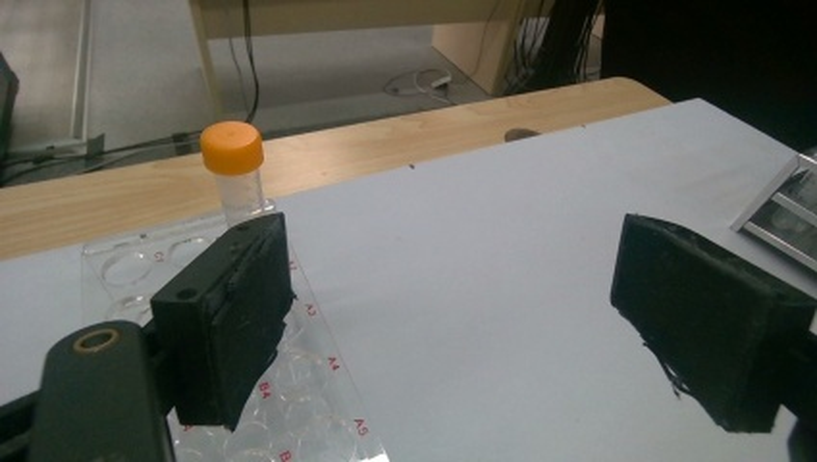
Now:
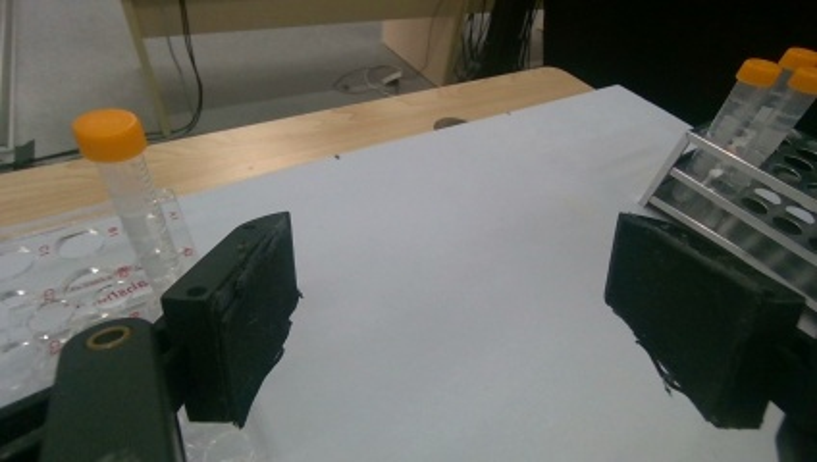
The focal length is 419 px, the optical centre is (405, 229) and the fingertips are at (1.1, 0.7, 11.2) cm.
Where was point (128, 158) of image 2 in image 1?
[248, 171]
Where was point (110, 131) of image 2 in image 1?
[235, 145]
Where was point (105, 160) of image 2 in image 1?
[227, 173]
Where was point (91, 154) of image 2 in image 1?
[216, 168]
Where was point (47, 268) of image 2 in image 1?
[160, 274]
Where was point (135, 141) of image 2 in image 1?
[256, 155]
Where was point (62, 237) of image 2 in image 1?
[174, 244]
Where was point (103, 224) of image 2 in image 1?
[210, 232]
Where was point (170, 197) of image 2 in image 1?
[271, 206]
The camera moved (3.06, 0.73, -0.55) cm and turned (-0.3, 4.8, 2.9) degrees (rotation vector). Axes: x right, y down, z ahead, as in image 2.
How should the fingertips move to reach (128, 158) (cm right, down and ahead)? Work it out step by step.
Same point in image 1: (248, 171)
Lens distortion: small
With the camera's turn undone = (248, 171) rotated by (0.3, -4.8, -2.9) degrees = (204, 176)
Parallax in x = 204 − 128 = 76 px
Pixels from centre = 204 − 405 = -201 px
Depth = (focal length × move right − pixels from centre × move ahead) ÷ parallax = (419 × 3.06 − (-201) × (-0.55)) ÷ 76 = (1282.14 − 110.55) ÷ 76 = 1171.59 ÷ 76 = 15.4 cm
Right of the camera = (x − centre x) × depth ÷ focal length = (128 − 405) × 15.4 ÷ 419 = -10.2 cm
Down from the camera = (y − centre y) × depth ÷ focal length = (158 − 229) × 15.4 ÷ 419 = -2.6 cm
Offset = (right, down, depth) − fingertips = (-10.2, -2.6, 15.4) − (1.1, 0.7, 11.2) = (-11.3, -3.3, 4.2) cm
Between the fingers? no
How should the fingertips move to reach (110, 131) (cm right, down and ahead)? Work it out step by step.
Same point in image 1: (235, 145)
Lens distortion: small
With the camera's turn undone = (235, 145) rotated by (0.3, -4.8, -2.9) degrees = (188, 149)
Parallax in x = 188 − 110 = 78 px
Pixels from centre = 188 − 405 = -217 px
Depth = (focal length × move right − pixels from centre × move ahead) ÷ parallax = (419 × 3.06 − (-217) × (-0.55)) ÷ 78 = (1282.14 − 119.35) ÷ 78 = 1162.79 ÷ 78 = 14.9 cm
Right of the camera = (x − centre x) × depth ÷ focal length = (110 − 405) × 14.9 ÷ 419 = -10.5 cm
Down from the camera = (y − centre y) × depth ÷ focal length = (131 − 229) × 14.9 ÷ 419 = -3.5 cm
Offset = (right, down, depth) − fingertips = (-10.5, -3.5, 14.9) − (1.1, 0.7, 11.2) = (-11.6, -4.2, 3.7) cm
Between the fingers? no
